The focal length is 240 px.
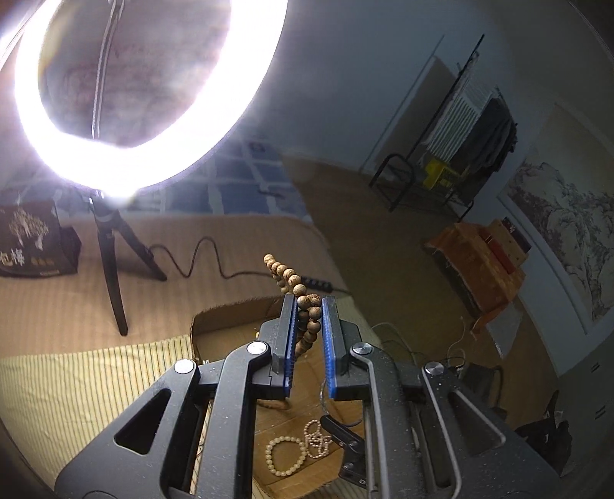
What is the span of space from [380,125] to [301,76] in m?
0.81

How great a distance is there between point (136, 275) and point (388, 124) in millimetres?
2039

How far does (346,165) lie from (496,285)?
1.52m

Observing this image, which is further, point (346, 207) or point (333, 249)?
point (346, 207)

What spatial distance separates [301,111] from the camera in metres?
1.46

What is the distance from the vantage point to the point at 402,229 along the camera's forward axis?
1631 millimetres

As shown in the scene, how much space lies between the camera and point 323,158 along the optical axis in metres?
1.84

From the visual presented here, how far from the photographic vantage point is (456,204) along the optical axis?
2.72m

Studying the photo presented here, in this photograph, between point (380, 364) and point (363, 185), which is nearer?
point (380, 364)

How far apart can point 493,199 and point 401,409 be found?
3.28 metres

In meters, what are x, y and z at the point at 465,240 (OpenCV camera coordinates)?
(1.023, -0.014, 1.288)

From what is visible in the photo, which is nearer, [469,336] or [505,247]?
[469,336]

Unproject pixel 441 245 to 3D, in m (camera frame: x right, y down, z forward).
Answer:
(0.920, 0.022, 1.449)

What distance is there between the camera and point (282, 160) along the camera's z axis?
1606 mm

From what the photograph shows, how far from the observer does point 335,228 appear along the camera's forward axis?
128.6 cm

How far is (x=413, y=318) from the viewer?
1029 millimetres

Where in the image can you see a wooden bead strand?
[303, 303]

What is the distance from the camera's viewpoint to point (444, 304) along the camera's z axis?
3.986ft
